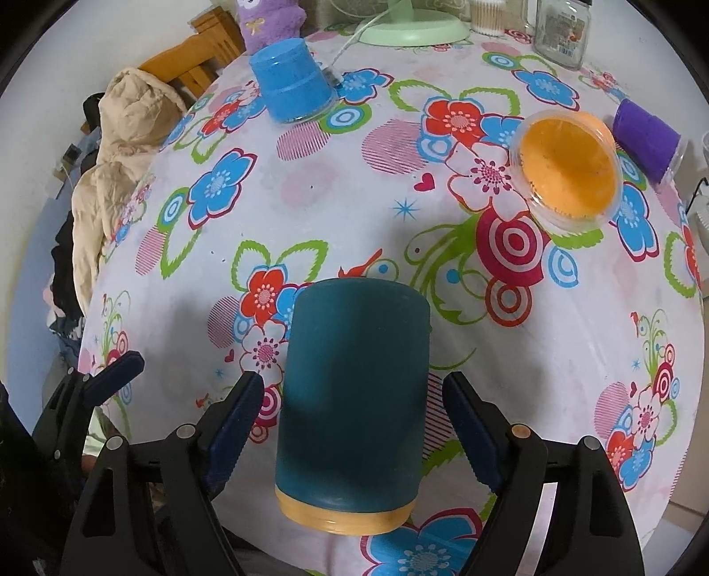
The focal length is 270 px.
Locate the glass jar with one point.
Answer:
[559,33]

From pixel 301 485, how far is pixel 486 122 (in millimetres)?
275

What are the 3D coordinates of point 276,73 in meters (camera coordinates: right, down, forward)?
(-0.064, -0.196, 0.165)

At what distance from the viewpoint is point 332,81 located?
0.224 m

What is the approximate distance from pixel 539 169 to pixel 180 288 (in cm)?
29.8

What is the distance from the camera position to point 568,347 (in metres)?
0.123

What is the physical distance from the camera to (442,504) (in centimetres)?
11.9

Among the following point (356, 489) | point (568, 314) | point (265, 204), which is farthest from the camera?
point (265, 204)

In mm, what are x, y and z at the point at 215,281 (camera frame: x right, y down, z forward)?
(-107, -17, 195)

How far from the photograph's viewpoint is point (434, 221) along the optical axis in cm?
16.3

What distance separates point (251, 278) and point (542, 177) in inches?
8.64

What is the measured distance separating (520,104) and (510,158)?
0.090 metres

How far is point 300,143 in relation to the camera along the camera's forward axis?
0.695 ft

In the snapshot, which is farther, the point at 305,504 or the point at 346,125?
the point at 346,125

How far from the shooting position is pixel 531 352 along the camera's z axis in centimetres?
12.9

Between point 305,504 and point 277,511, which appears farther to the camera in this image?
point 277,511

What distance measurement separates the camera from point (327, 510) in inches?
3.19

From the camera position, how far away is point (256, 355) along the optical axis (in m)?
0.170
